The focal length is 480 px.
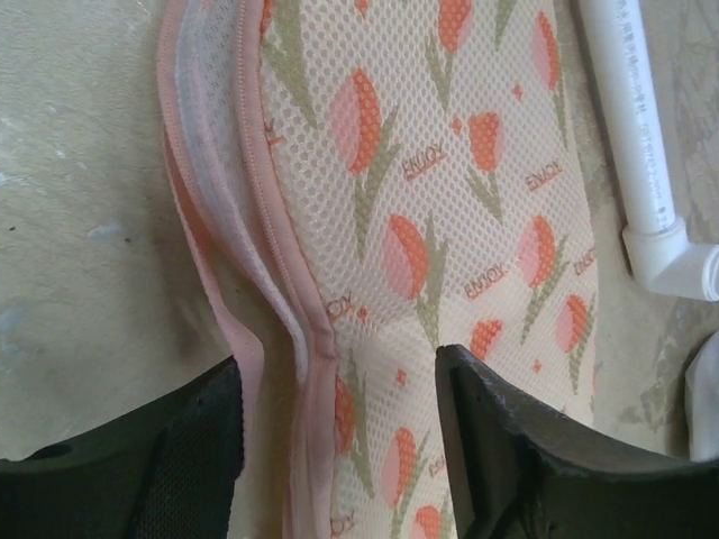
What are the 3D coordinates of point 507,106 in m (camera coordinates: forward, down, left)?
(0.187, -0.064, -0.058)

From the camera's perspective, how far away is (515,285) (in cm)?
19.2

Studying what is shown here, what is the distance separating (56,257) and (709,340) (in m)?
0.44

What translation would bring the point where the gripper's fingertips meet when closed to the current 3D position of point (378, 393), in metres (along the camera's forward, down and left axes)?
(0.010, 0.014, -0.008)

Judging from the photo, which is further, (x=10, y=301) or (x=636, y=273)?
(x=636, y=273)

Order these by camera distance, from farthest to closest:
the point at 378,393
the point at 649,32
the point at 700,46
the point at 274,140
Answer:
the point at 700,46 → the point at 649,32 → the point at 378,393 → the point at 274,140

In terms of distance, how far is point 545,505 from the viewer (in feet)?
0.22

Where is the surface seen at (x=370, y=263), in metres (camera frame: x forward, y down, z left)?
(0.150, -0.002, -0.003)

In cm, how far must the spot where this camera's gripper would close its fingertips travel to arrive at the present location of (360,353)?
0.3

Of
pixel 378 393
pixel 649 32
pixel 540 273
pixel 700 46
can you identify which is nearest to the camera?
pixel 378 393

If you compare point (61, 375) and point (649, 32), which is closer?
point (61, 375)

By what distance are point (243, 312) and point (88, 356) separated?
0.05m

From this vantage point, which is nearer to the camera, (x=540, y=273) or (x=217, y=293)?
(x=217, y=293)

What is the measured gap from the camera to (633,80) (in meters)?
0.24

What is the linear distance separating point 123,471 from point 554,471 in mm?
62

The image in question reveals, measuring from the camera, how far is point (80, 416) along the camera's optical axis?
150 millimetres

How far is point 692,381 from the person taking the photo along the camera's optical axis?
14.02 inches

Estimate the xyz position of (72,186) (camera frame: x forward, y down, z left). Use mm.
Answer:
(141, -24, 83)

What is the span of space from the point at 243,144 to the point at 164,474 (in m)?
0.08

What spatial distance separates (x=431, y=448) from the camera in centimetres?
18.8

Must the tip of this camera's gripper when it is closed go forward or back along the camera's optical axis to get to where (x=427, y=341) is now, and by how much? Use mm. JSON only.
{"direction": "forward", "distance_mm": 25}

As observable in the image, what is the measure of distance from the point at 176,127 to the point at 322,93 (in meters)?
0.04

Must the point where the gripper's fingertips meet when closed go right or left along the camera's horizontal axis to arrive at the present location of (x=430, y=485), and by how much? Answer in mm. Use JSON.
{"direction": "right", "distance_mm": 31}

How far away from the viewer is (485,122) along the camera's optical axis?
0.598ft

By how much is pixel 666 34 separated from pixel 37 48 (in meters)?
0.34

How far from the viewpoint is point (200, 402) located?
102 millimetres

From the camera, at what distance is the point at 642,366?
334mm
